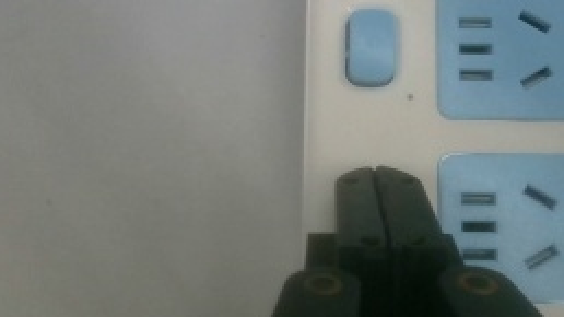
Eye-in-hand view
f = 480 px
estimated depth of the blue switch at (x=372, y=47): 11 cm
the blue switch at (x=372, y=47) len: 2 cm
